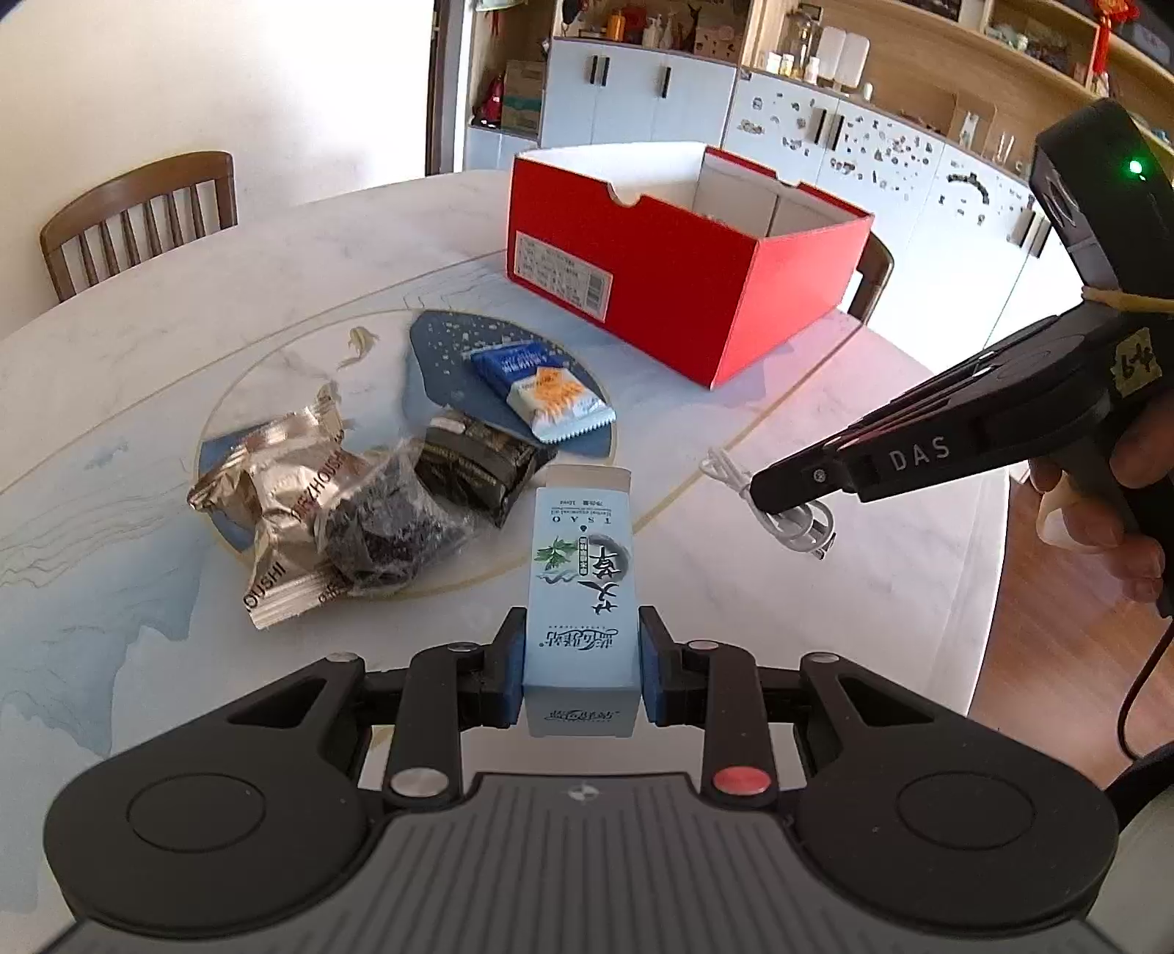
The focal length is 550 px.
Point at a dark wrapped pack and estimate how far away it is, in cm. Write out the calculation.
Location: (478, 463)
Edge pixels: (425, 435), (525, 487)
Size in pixels = √((525 − 425)² + (487 − 435)²) = 113 px
Real size ≈ 5.3 cm
Distance = focal length × real size ÷ size in pixels = 550 × 5.3 ÷ 113 = 25.8 cm
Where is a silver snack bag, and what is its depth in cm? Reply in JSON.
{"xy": [294, 507], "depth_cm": 20.3}
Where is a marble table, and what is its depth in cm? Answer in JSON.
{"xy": [147, 353], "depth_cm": 33.5}
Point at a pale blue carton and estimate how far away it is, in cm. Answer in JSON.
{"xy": [580, 588], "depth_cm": 13.8}
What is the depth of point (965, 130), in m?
1.294
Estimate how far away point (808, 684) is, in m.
0.085
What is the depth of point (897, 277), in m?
1.651
